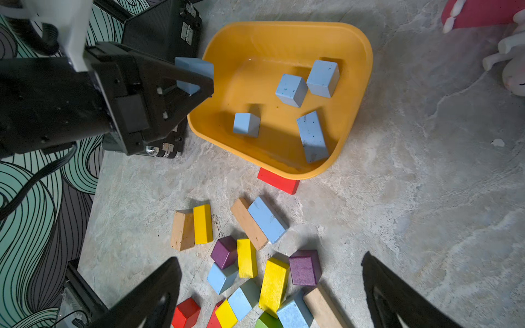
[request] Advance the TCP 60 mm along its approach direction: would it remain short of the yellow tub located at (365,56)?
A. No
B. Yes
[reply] B. Yes
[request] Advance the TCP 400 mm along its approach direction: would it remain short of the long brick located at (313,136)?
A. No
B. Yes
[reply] A. No
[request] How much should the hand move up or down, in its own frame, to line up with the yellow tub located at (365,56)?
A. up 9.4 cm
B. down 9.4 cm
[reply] A. up 9.4 cm
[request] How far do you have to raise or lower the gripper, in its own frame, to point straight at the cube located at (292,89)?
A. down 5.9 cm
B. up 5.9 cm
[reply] B. up 5.9 cm
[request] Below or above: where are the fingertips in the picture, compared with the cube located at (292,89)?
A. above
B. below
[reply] B. below
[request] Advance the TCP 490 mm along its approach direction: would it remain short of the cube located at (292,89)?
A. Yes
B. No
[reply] B. No
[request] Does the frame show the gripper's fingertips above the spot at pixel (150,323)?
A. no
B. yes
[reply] B. yes
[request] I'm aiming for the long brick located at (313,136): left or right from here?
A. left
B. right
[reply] B. right
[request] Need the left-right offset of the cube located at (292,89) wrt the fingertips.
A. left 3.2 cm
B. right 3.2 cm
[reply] B. right 3.2 cm
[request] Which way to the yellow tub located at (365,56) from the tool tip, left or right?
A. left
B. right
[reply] B. right
